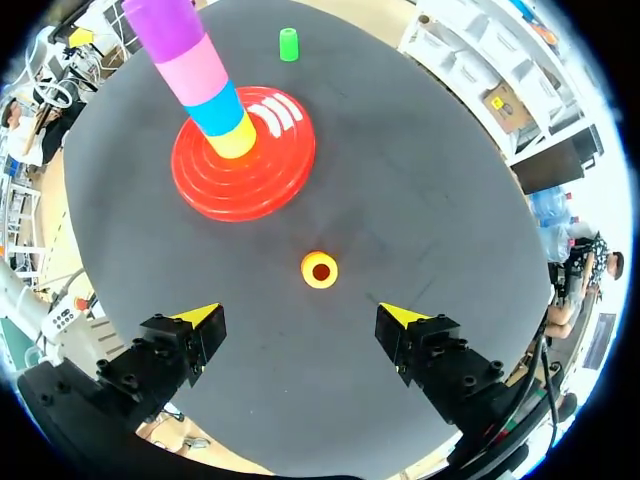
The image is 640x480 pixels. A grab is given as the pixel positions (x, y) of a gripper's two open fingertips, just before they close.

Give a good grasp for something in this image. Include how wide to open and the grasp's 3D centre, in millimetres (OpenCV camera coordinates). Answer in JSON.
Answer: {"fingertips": [[295, 282], [340, 253]], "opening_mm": 49, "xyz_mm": [10, 32, 191]}

